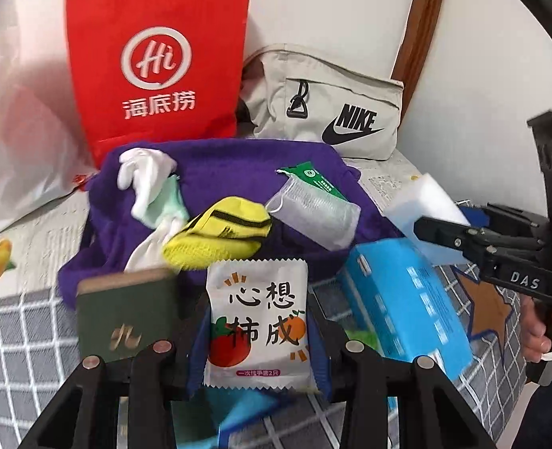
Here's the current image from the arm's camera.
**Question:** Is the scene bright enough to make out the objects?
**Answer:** Yes, the scene is well lit and the objects are easy to make out.

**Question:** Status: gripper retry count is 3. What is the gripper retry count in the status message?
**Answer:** 3 retries

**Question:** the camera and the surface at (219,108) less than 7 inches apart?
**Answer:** no

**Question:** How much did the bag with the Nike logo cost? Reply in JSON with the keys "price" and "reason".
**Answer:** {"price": null, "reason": "The photo doesn't show what the bag cost."}

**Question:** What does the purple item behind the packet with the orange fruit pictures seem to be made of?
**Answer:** It seems to be made of soft fabric.

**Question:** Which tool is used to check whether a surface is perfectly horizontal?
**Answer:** A spirit level

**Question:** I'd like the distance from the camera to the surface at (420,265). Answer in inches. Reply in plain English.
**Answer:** 8.2 inches, roughly.

